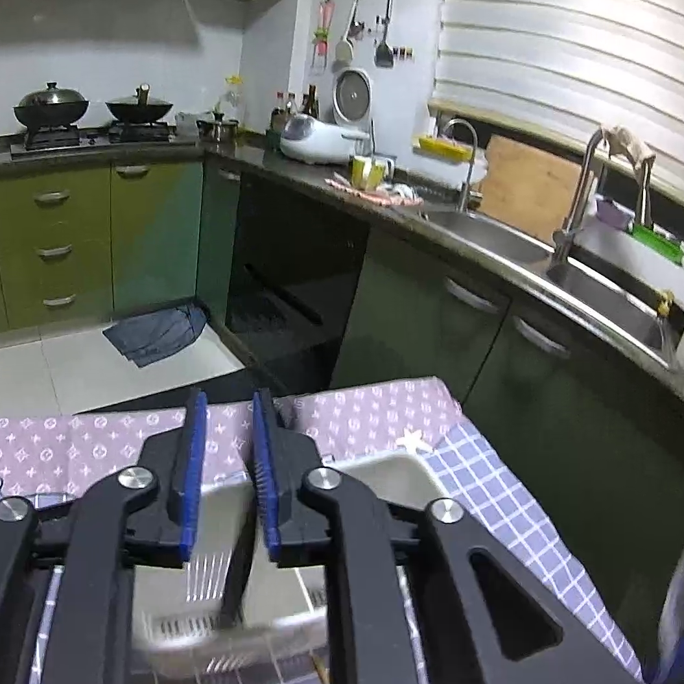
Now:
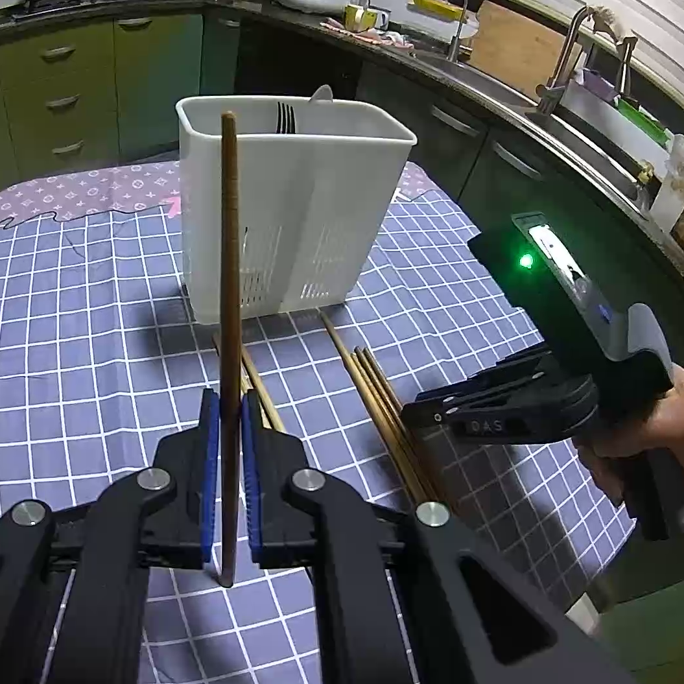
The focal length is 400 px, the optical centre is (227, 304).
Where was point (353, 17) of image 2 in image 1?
[359, 174]
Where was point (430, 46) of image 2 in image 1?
[438, 194]
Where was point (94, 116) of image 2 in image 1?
[87, 269]
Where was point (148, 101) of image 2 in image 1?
[144, 256]
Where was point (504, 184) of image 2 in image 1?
[525, 364]
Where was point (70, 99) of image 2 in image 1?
[63, 249]
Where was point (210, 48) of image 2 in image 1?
[209, 202]
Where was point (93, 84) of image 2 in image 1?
[87, 235]
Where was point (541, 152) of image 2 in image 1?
[562, 321]
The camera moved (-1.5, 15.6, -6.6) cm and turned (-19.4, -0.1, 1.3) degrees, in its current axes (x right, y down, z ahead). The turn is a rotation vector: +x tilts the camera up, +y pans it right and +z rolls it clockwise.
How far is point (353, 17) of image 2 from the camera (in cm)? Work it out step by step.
Same point in image 1: (359, 174)
Lens distortion: too large to triangulate
Depth ≈ 92.0 cm
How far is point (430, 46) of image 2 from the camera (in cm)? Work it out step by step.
Same point in image 1: (438, 194)
Lens distortion: too large to triangulate
Depth ≈ 109.0 cm
